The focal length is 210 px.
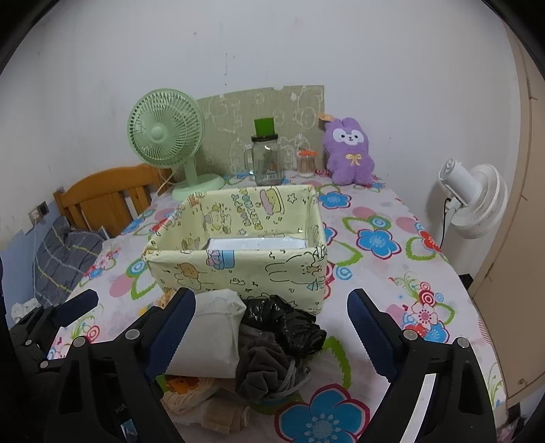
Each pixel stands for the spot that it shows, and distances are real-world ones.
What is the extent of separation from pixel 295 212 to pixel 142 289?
10.89 inches

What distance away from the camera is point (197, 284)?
8.52 inches

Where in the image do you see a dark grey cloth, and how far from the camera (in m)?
[262,371], 0.135 m

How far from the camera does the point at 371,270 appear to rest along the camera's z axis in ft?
0.906

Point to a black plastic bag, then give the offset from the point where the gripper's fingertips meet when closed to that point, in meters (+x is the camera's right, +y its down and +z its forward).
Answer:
(286, 320), offset (0.014, 0.046, 0.057)

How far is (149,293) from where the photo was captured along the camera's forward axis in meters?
0.281

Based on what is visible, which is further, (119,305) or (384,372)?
(119,305)

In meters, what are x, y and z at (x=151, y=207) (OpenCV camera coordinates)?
(-0.363, -0.081, 0.562)

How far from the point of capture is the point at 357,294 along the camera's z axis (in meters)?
0.101

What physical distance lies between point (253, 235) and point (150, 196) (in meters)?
0.657

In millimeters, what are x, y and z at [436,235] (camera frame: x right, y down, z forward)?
(770, 7, 756)

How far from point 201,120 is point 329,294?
46.0 cm

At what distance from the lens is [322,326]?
0.217m

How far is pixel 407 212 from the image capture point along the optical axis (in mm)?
397

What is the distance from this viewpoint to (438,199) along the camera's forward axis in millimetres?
662

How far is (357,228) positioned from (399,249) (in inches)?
3.55

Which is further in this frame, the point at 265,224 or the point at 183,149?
the point at 183,149

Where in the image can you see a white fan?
[473,201]

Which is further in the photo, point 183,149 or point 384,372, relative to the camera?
point 183,149

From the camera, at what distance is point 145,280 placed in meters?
0.307
